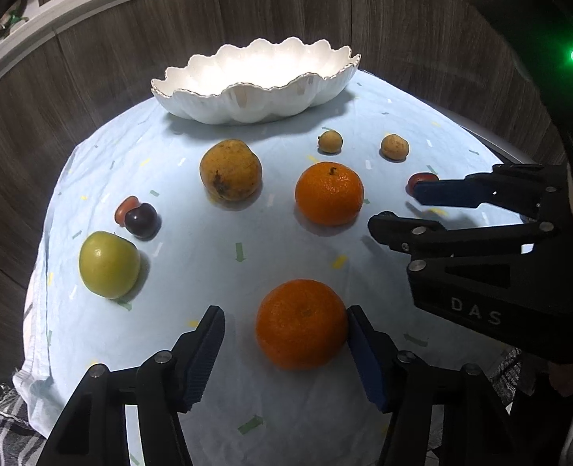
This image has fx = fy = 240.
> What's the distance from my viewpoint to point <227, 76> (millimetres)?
354 millimetres.
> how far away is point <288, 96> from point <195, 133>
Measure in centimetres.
13.0 centimetres.
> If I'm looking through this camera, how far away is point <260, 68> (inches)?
14.2 inches.
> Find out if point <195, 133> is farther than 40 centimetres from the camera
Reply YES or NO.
NO.
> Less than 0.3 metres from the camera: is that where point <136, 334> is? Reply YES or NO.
YES.
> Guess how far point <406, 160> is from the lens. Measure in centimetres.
21.1 centimetres.
